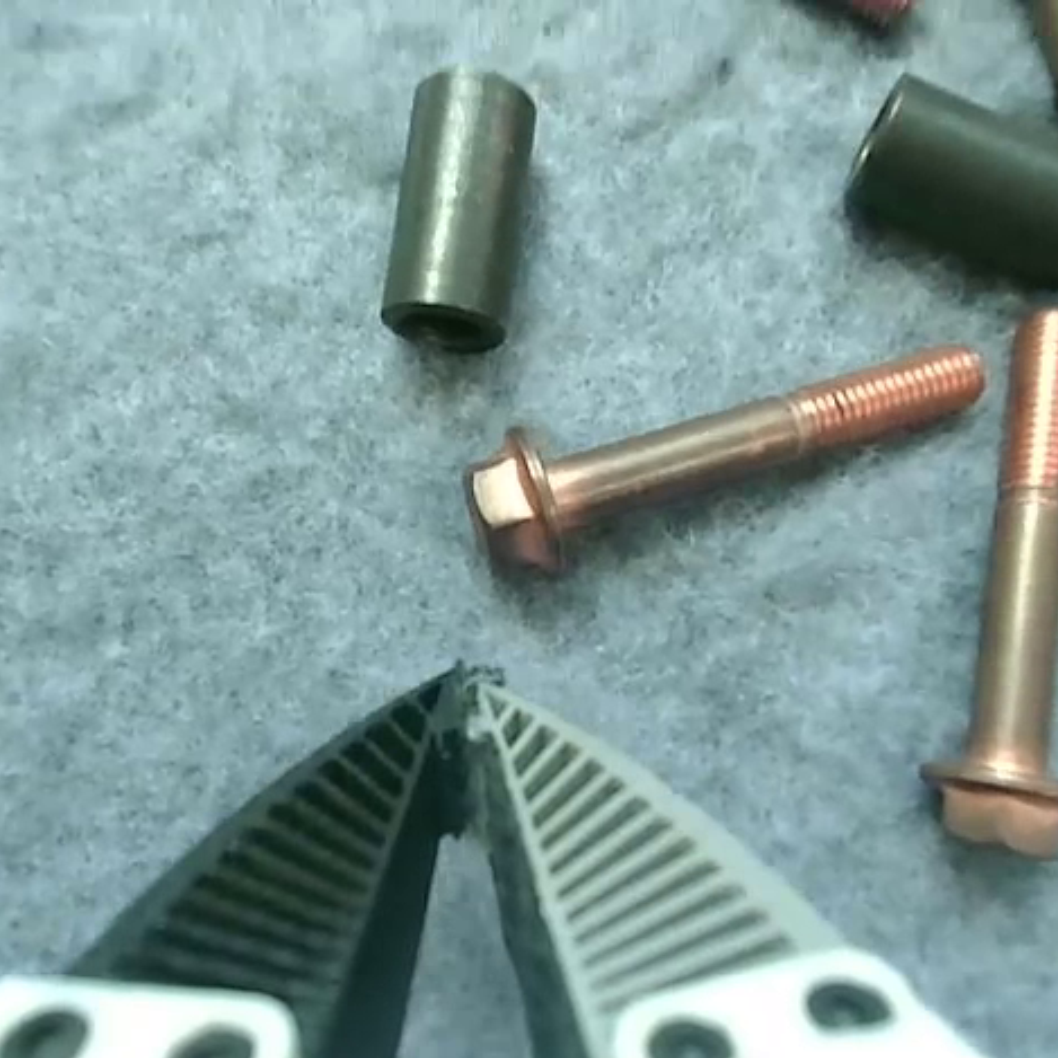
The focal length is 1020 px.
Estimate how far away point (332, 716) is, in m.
0.142
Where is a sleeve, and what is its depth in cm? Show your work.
Pixel: (463, 208)
Opposite edges: (440, 345), (483, 73)
Size in the image = sqrt((483 - 440)**2 + (345 - 73)**2) = 275 px
Real size ~ 3.7 cm
Distance = focal length * real size / size in the image = 1020 * 3.7 / 275 = 13.7 cm
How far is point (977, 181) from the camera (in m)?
0.139
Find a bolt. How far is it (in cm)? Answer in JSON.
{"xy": [709, 459], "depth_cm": 13.8}
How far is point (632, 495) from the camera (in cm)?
13.7
